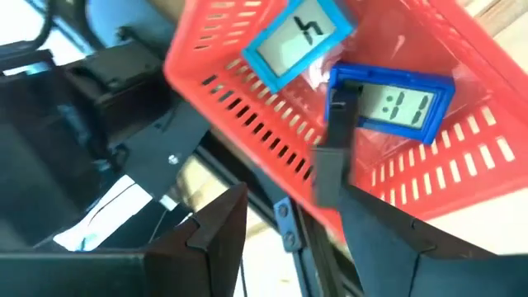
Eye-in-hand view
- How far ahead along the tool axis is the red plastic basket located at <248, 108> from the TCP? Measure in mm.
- 75 mm
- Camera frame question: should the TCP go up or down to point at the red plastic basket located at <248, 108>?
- Up
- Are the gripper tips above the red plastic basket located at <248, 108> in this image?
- Nope
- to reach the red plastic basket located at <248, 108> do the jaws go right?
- Nope
